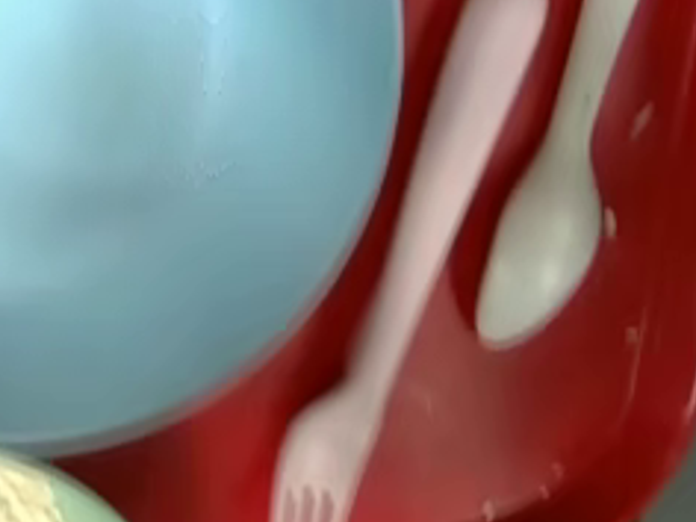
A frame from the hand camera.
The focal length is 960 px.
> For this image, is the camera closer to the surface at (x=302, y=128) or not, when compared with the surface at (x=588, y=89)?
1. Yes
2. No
1
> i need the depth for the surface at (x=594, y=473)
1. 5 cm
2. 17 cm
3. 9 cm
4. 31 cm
4
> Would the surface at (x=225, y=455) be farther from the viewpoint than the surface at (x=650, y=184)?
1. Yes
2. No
2
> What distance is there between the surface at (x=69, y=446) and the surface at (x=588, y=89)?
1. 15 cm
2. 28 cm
1
